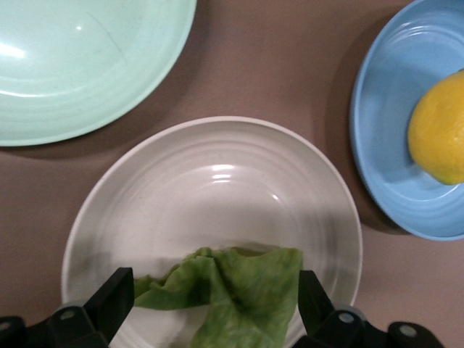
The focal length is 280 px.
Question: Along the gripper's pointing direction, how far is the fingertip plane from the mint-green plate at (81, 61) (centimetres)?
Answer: 1.1 centimetres along the approach axis.

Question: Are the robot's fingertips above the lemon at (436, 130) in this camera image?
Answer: No.

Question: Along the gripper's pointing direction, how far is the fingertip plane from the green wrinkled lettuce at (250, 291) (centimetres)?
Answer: 1.5 centimetres along the approach axis.

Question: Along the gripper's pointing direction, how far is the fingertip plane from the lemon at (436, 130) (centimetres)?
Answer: 4.7 centimetres along the approach axis.

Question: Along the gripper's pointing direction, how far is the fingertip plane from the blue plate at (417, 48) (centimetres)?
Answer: 8.1 centimetres along the approach axis.

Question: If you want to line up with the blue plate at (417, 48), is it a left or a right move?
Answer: I'd say right.

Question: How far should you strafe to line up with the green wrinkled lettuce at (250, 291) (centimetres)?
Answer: Roughly 2.1 centimetres right for the green wrinkled lettuce at (250, 291).

